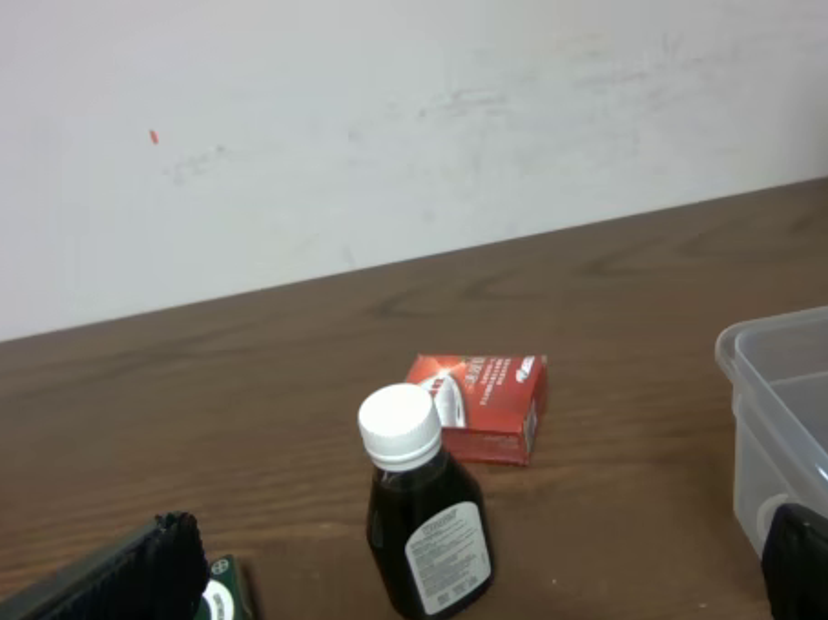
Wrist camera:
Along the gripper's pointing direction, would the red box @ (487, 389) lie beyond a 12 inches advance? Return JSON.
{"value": false}
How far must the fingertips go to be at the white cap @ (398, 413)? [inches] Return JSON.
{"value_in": 5.1}
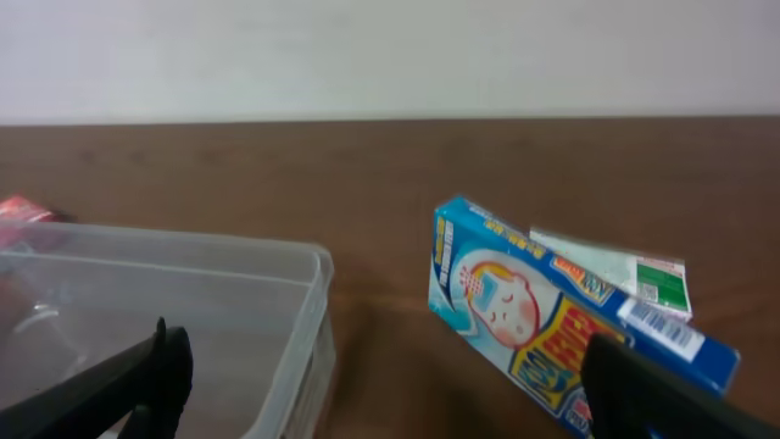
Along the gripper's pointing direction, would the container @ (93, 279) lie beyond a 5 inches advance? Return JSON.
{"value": true}
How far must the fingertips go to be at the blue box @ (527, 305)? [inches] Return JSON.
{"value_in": 6.4}
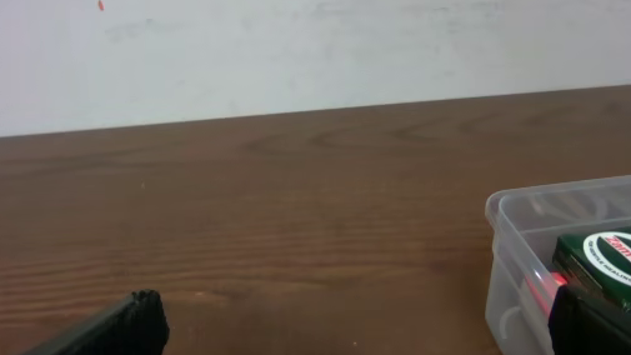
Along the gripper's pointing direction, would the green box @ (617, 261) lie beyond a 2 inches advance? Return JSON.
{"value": true}
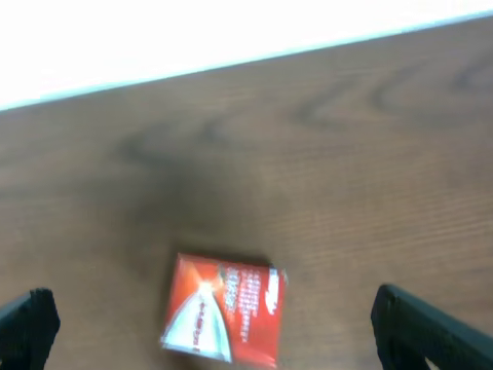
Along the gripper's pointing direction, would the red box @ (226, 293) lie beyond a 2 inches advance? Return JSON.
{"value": true}
